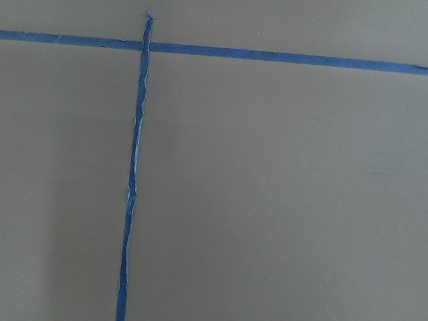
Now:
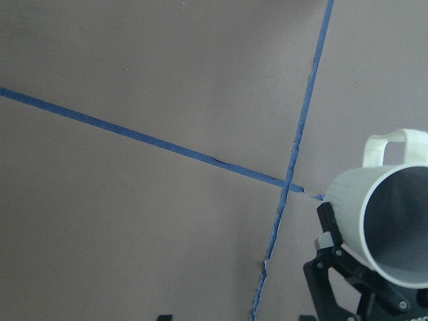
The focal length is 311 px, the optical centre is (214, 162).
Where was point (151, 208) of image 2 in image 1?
[353, 140]
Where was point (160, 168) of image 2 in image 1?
[354, 92]
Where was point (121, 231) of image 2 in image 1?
[326, 172]
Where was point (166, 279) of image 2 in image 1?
[388, 218]
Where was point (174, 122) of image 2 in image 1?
[358, 33]
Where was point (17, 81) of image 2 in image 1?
[178, 33]
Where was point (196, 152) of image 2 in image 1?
[392, 63]
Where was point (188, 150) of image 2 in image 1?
[382, 63]
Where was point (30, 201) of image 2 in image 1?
[224, 157]
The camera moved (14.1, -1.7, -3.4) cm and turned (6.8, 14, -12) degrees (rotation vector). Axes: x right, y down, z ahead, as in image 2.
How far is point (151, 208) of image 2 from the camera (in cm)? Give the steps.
Match in image 1: (353, 140)
Lens distortion: small
With the camera's turn undone = (353, 140) rotated by (-6.8, -14, 12) degrees = (268, 197)
Disparity in x = 268 - 151 = 117 px
Pixels from centre = 268 - 214 = 54 px
Depth = (focal length · move right - pixels from centre · move ahead) / disparity = (311 · 14.1 - 54 · (-3.4)) / 117 = (4385.1 - (-183.6)) / 117 = 4568.7 / 117 = 39.0 cm
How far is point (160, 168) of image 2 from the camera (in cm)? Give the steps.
Match in image 1: (354, 92)
Lens distortion: small
With the camera's turn undone = (354, 92) rotated by (-6.8, -14, 12) degrees = (276, 154)
Disparity in x = 276 - 160 = 116 px
Pixels from centre = 276 - 214 = 62 px
Depth = (focal length · move right - pixels from centre · move ahead) / disparity = (311 · 14.1 - 62 · (-3.4)) / 116 = (4385.1 - (-210.8)) / 116 = 4595.9 / 116 = 39.6 cm
